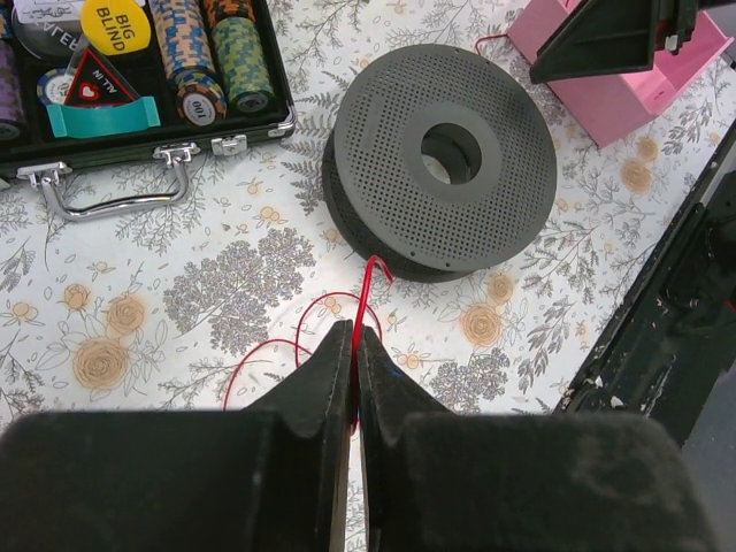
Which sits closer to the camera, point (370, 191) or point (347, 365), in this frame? point (347, 365)
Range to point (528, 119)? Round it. around 16 inches
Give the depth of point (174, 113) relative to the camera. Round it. around 14 inches
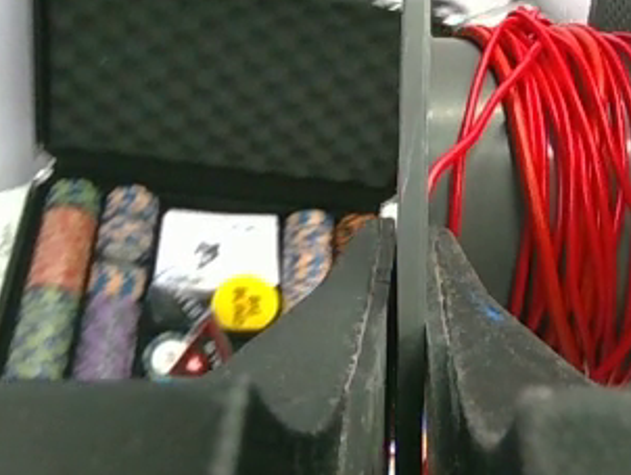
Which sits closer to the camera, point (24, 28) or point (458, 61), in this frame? point (458, 61)
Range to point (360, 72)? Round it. around 24 inches
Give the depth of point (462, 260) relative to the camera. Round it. around 5 inches
